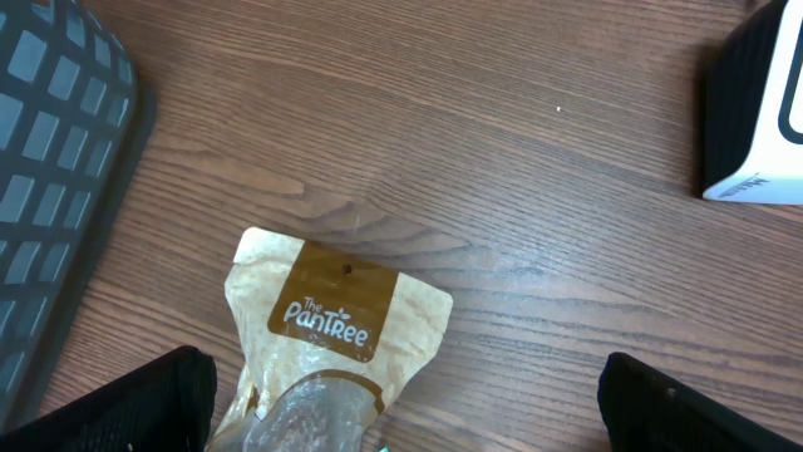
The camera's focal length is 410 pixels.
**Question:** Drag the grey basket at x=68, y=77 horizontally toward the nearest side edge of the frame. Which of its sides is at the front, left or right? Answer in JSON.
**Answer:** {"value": "left"}

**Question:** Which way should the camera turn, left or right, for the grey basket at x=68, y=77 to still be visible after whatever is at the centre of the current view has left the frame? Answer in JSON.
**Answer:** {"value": "left"}

